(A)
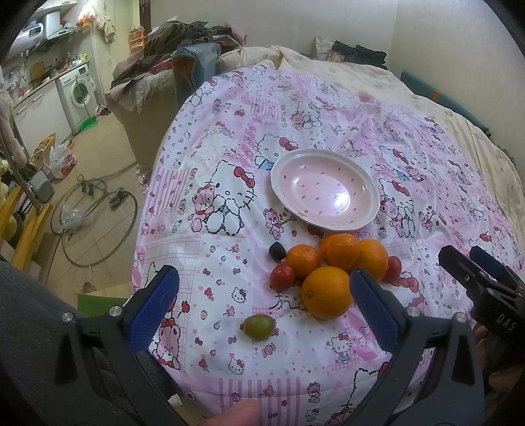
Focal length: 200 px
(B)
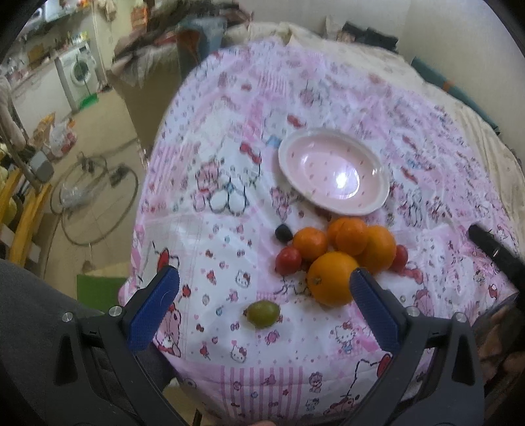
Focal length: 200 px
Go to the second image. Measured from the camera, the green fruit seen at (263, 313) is 0.18 metres away.
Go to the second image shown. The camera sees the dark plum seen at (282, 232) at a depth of 0.24 metres.
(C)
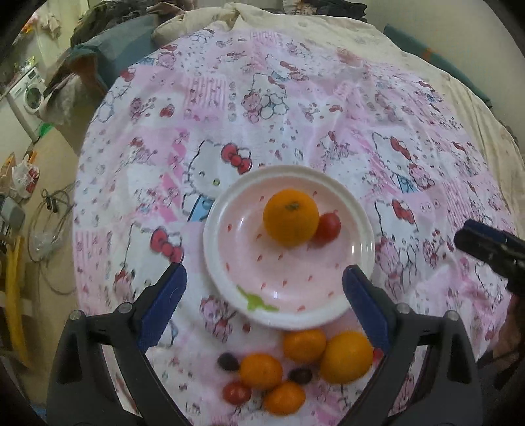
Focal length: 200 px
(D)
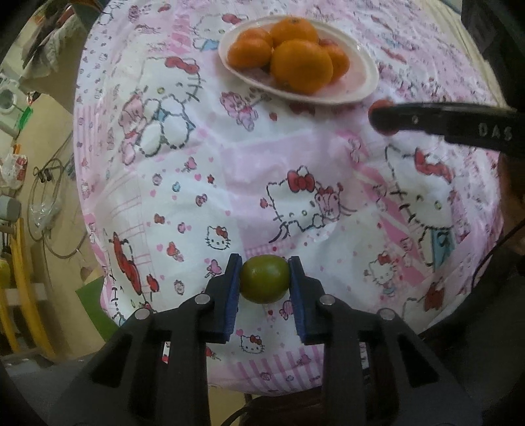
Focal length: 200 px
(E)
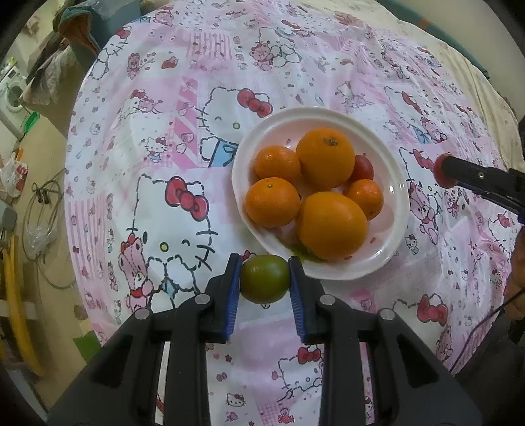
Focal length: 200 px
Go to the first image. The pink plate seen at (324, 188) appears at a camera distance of 0.36 metres.
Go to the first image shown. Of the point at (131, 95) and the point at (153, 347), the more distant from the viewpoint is the point at (131, 95).
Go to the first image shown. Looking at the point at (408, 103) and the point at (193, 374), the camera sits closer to the point at (193, 374).
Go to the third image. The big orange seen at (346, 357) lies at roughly 0.14 metres from the camera.
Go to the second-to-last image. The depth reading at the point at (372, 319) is 0.06 metres.
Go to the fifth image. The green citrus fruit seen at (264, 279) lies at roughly 0.10 metres from the camera.
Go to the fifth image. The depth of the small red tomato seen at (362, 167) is 0.20 metres.
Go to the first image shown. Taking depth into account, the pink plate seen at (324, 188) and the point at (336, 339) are 0.26 metres apart.
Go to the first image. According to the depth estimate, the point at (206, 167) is 0.34 metres from the camera.
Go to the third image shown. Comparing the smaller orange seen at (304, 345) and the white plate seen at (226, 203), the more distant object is the white plate.
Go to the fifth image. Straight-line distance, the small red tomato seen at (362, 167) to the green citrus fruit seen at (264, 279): 0.17 metres.
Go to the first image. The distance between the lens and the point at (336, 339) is 0.18 metres.
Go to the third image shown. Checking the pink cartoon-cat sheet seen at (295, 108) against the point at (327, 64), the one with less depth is the pink cartoon-cat sheet seen at (295, 108).
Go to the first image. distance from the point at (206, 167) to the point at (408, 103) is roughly 1.18 metres
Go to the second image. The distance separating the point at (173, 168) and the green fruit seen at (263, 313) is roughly 0.27 metres.
